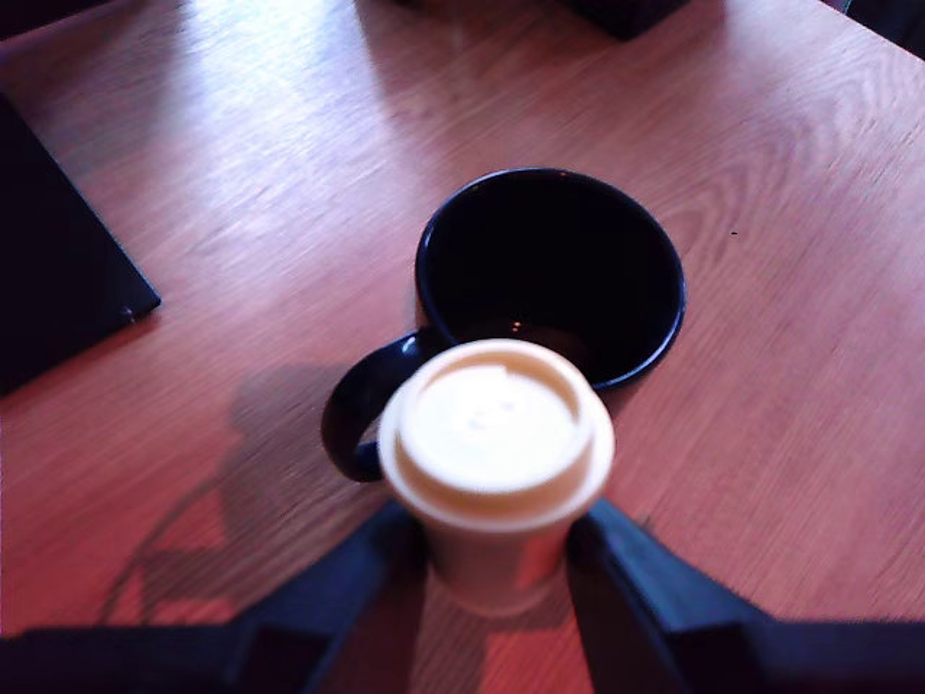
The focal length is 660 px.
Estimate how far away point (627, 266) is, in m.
0.222
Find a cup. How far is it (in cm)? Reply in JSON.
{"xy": [496, 437], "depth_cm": 9.0}
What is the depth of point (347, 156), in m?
0.336
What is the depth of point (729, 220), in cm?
33.6
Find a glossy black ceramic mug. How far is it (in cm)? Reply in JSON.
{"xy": [544, 256], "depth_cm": 24.6}
